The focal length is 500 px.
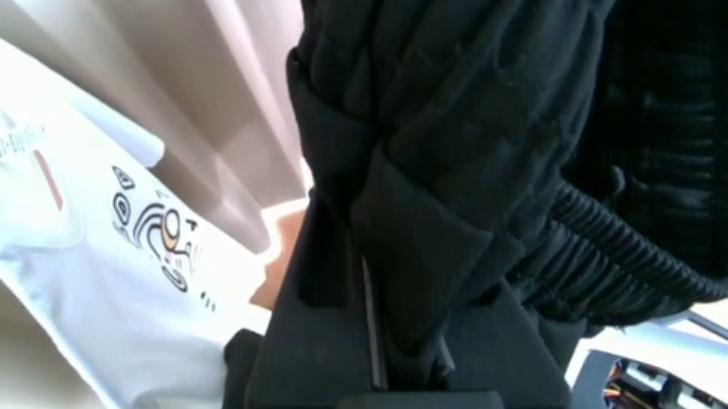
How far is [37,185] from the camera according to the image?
0.35m

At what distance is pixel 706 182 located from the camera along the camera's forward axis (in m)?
0.18

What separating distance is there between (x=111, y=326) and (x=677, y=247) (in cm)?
30.3

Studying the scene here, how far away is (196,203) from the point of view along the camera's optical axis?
2.923 feet

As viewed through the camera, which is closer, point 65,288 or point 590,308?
point 590,308

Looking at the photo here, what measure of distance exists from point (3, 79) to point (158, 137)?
28.7 cm

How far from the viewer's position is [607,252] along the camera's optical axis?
0.13m

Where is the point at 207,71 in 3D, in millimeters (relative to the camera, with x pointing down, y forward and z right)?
(-222, 805, -261)

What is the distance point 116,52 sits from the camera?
0.65m

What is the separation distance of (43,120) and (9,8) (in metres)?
0.11

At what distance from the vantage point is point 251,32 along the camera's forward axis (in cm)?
93.2

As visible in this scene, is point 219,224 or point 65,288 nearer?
point 65,288

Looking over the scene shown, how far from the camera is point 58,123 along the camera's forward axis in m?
0.49

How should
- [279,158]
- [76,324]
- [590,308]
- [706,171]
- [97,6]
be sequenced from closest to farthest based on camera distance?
[590,308], [706,171], [76,324], [97,6], [279,158]

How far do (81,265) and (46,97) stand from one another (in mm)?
276

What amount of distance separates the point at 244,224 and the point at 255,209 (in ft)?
0.49

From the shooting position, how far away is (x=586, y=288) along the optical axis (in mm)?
134

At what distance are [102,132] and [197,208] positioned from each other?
33.4 centimetres

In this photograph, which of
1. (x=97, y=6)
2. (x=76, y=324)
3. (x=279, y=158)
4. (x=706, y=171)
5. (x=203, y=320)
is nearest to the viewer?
(x=706, y=171)

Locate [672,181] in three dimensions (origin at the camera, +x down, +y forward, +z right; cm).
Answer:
(-0.9, 18.2, 11.1)

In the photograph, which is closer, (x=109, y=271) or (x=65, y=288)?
(x=65, y=288)

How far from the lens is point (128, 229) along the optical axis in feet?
1.67

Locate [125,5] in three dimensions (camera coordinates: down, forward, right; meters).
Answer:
(-0.267, 0.632, -0.319)
